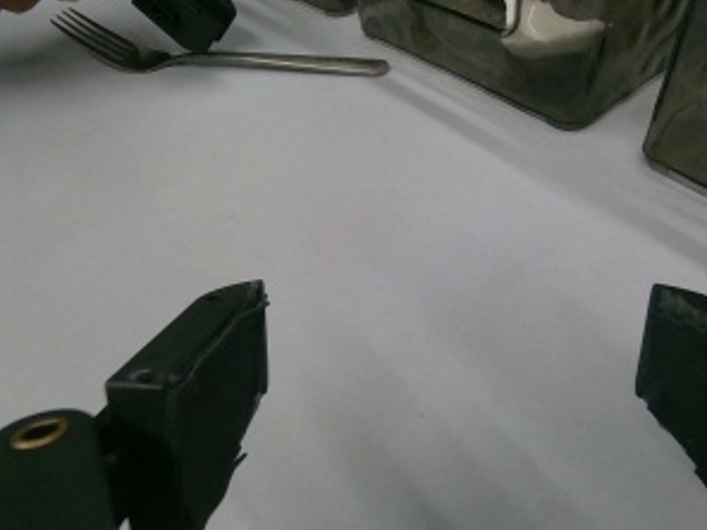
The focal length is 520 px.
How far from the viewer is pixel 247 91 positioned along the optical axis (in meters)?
0.272

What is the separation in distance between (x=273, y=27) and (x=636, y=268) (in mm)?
258

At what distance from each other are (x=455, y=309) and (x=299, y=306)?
1.98 inches

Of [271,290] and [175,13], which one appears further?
[175,13]

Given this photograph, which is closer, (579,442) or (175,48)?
(579,442)

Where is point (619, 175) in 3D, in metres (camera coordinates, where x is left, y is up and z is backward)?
(-0.100, 0.034, -0.186)

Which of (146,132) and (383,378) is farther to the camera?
(146,132)

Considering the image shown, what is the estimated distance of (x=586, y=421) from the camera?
129 mm

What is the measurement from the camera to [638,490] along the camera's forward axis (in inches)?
4.58

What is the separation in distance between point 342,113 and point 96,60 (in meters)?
0.177

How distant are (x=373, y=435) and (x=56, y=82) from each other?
29.1cm

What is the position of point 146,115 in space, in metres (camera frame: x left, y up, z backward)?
(0.103, 0.075, -0.272)

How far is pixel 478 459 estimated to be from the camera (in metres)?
0.128

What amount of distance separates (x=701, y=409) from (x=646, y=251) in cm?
9.9

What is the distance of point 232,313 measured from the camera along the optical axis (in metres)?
0.082

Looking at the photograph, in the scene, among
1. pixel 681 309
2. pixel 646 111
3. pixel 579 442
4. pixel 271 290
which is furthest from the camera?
pixel 646 111

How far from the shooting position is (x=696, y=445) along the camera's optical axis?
77 millimetres

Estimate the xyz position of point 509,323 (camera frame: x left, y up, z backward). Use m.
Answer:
(-0.047, -0.018, -0.153)

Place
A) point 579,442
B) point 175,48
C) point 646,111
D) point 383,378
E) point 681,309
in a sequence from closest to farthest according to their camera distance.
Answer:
1. point 681,309
2. point 579,442
3. point 383,378
4. point 646,111
5. point 175,48

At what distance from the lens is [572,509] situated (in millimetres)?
116

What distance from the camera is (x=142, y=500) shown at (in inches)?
2.67

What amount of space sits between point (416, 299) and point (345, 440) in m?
0.050

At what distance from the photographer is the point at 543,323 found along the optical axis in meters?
0.151
